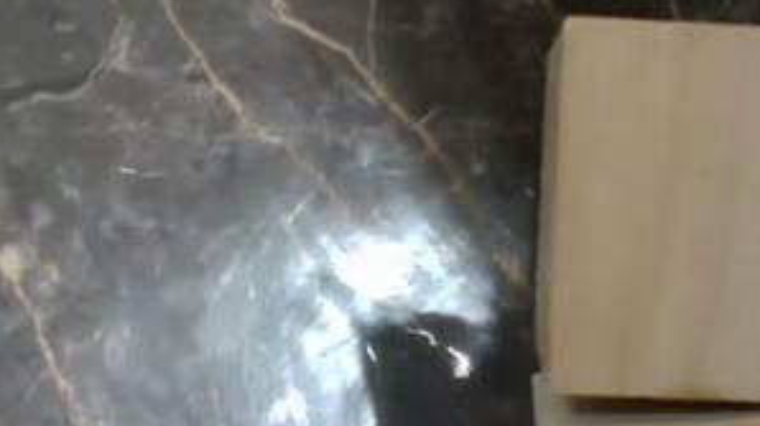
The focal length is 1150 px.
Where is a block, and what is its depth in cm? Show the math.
Location: (735, 131)
Edge pixels: (724, 398), (739, 26)
Size in pixels = √((739 − 724)² + (398 − 26)²) = 372 px
True size ≈ 5.9 cm
Depth = focal length × true size ÷ size in pixels = 1150 × 5.9 ÷ 372 = 18.2 cm
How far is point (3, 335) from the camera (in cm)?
23.9
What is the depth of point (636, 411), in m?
0.19
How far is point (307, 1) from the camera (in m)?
0.24
